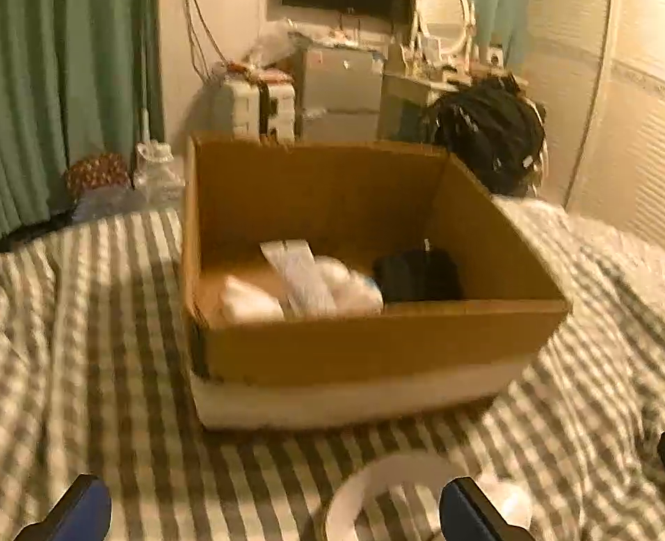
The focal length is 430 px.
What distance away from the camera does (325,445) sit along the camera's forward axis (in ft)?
0.791

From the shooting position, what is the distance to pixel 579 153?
7.545 ft

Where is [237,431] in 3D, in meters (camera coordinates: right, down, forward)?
(-0.053, 0.091, 0.226)

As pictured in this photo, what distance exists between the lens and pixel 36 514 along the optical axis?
14.9 centimetres

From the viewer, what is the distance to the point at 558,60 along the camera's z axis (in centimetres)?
225.7

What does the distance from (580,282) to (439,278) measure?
0.726 ft

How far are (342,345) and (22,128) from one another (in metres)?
2.071

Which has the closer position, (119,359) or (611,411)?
(119,359)

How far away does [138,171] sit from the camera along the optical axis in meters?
1.363

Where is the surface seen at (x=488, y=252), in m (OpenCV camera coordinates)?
(0.117, -0.017, 0.309)

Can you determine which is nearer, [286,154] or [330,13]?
[286,154]

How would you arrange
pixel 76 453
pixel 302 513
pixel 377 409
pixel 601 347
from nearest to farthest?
pixel 76 453
pixel 302 513
pixel 377 409
pixel 601 347

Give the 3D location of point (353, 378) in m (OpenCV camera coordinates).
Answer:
(0.011, 0.052, 0.204)

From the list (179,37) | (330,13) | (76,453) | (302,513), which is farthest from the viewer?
(330,13)

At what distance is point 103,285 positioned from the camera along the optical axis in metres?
0.306

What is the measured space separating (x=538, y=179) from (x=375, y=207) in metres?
1.406

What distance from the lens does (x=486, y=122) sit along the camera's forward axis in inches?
49.75

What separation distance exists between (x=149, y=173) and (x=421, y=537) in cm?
141.6

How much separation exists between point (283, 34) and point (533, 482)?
2077 millimetres

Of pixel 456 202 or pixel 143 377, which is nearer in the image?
pixel 143 377

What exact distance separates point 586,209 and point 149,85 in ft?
8.209

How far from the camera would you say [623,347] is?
1.176 feet

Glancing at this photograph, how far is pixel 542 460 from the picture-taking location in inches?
9.87
